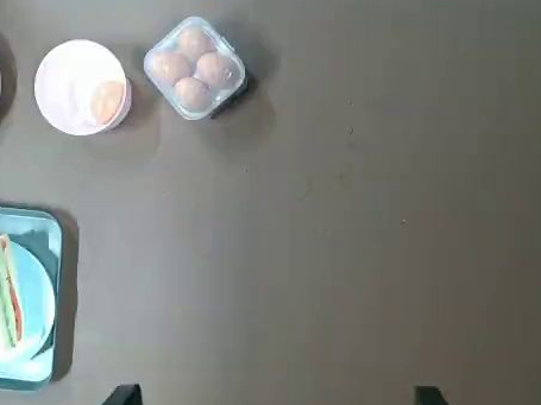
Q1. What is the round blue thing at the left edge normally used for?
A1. Serving food

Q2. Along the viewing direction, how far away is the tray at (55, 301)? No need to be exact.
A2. 634 mm

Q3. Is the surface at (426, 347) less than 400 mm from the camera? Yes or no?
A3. No

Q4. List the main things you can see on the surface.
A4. White bowl, clear container, egg-like items, blue tray, blue plate, sandwich

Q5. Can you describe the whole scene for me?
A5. A plain grey-brown surface is seen from above, with most of it empty. Near the top left are a white bowl and a clear container, both with brownish egg-like things inside. At the left edge, partly out of view, a blue tray carries a plate with what looks like a sandwich.

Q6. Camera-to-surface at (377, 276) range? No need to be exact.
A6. 598 mm

